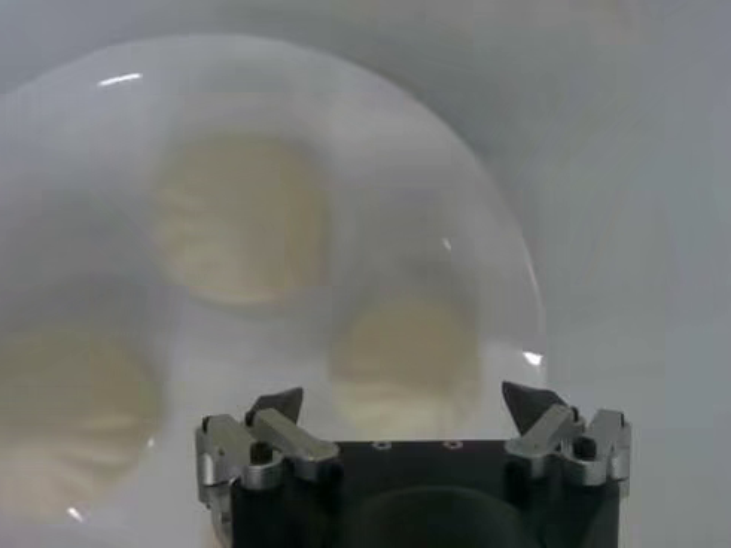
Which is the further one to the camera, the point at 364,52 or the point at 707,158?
the point at 707,158

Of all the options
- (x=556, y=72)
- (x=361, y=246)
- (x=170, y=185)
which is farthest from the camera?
(x=556, y=72)

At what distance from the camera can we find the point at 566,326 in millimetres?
295

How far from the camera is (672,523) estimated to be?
317mm

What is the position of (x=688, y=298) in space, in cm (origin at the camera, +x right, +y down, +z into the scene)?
(21.3, 1.6, 31.3)

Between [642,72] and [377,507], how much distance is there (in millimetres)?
305

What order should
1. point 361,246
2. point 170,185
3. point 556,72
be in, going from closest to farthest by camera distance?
point 170,185 → point 361,246 → point 556,72

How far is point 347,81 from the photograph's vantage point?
240 mm

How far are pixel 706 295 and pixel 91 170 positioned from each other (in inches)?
14.47

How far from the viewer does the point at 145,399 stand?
0.795ft

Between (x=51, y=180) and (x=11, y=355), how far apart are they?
0.266 ft

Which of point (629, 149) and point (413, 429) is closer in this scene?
point (413, 429)

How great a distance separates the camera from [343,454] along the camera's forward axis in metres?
0.156

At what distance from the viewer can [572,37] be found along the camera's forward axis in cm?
28.9

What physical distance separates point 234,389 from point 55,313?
0.292ft

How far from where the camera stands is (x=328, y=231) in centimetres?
25.5

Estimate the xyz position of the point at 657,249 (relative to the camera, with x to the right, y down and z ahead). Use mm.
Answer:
(187, -16, 307)

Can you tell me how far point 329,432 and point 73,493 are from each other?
0.125m

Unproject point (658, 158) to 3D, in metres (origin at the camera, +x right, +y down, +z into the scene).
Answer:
(0.187, -0.073, 0.305)

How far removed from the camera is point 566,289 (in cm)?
29.4

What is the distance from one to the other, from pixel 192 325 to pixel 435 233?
13.3cm

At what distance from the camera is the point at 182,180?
23.7cm
